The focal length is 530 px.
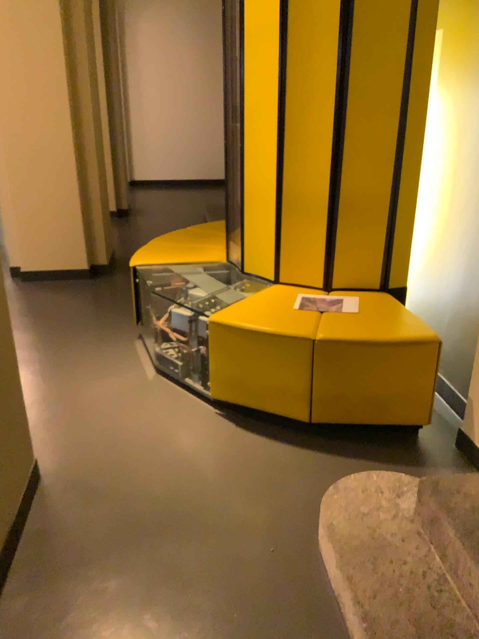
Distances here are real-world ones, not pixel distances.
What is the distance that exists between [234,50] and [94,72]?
196 centimetres

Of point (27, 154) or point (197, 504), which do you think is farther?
point (27, 154)

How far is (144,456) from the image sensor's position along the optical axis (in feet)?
7.44

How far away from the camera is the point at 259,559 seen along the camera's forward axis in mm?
1751

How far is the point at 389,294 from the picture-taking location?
275cm

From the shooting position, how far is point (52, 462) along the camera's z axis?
2.22 m

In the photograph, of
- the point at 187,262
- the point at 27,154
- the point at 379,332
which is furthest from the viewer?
the point at 27,154

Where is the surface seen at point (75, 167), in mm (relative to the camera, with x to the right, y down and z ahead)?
(-1309, -1161, 4270)

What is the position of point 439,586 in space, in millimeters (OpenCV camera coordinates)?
(557, 760, 1482)

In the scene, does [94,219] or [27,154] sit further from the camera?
[94,219]

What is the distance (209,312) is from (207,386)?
37 centimetres

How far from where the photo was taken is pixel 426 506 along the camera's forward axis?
5.21 ft

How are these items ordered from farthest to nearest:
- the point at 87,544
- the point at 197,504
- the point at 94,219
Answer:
the point at 94,219
the point at 197,504
the point at 87,544

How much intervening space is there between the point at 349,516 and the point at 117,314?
2481 mm

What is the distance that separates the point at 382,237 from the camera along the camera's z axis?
8.75 feet

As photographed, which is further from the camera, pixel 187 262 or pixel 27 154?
pixel 27 154

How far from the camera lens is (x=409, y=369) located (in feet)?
7.46

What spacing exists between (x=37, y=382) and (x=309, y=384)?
4.90 feet

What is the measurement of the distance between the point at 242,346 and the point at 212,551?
2.96 feet

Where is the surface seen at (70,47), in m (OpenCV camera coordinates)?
(-1.26, -1.98, 3.99)

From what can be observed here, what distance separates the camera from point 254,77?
104 inches

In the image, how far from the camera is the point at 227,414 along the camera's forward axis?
2.58m

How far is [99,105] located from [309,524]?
3716 millimetres
